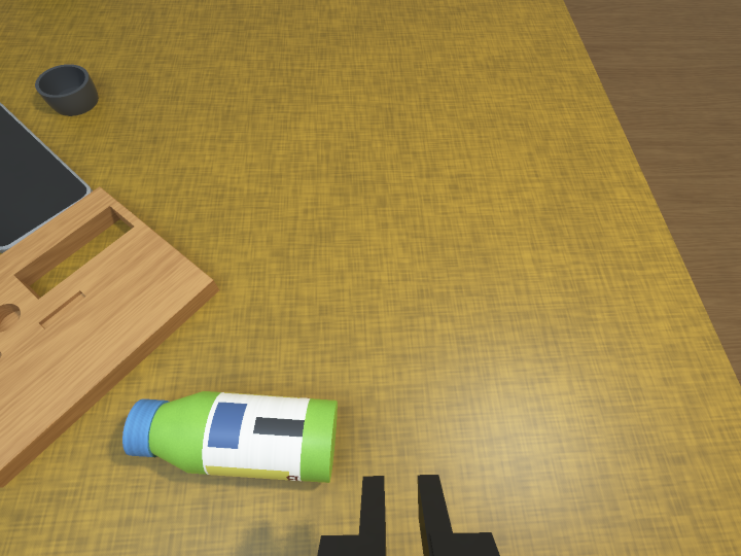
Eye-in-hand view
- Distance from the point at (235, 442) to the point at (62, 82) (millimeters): 370
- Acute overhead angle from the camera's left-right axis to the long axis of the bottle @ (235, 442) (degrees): 3
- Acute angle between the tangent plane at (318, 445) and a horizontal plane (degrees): 15
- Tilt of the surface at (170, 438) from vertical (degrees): 60
